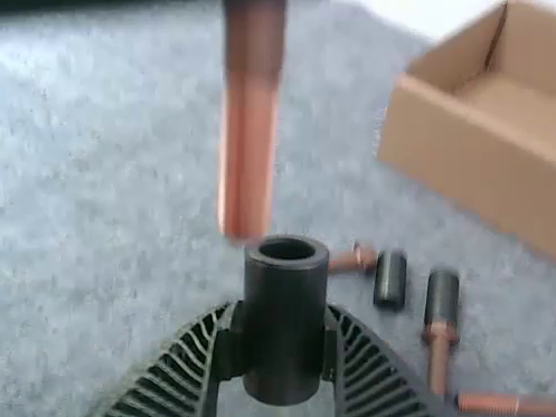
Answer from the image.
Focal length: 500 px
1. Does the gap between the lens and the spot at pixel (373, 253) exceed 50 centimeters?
no
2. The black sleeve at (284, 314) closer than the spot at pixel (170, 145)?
yes
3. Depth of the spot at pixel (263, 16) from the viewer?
8.8 centimeters
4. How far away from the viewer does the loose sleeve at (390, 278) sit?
28.2 centimeters
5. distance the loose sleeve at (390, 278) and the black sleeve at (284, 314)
17.7 centimeters
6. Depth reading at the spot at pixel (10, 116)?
38.9 centimeters
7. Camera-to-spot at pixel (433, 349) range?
25.9 centimeters
